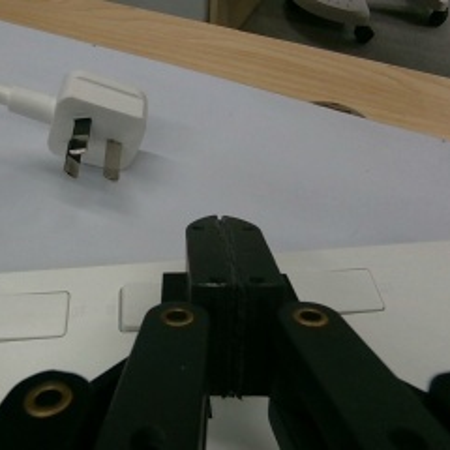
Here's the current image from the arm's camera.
Q1. Let's figure out how wide the plug is. (Unit: mm) Digits only.
A1. 36

Q2. camera to the plug distance pls
(Unit: mm) Digits only.
A2. 157

